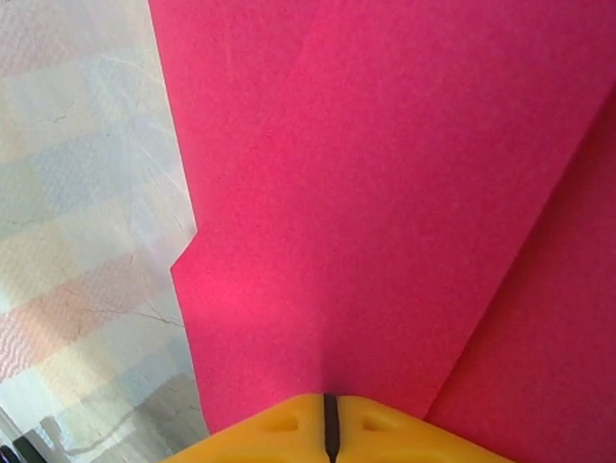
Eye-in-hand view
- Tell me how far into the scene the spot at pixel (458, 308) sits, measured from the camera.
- about 6.4 cm
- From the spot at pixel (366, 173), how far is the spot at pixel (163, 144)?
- about 4.8 cm
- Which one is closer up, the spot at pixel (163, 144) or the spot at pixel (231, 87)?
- the spot at pixel (231, 87)
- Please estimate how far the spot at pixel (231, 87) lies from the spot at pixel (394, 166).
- about 2.9 cm
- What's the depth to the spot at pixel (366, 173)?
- about 6.6 cm
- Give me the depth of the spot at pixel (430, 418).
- about 7.8 cm
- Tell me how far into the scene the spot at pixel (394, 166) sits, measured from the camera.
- about 6.2 cm
